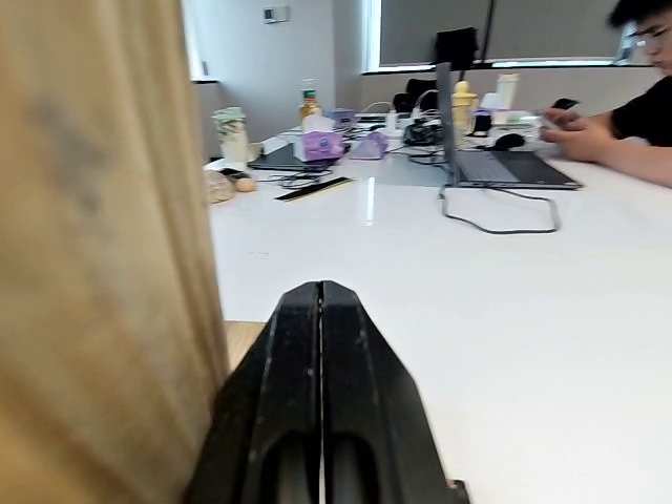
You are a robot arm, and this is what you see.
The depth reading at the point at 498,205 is 56.3 cm.
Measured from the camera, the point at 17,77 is 3.4 cm away.
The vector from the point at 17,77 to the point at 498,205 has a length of 63.2 cm.
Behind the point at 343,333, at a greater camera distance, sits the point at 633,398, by 17.6 cm.
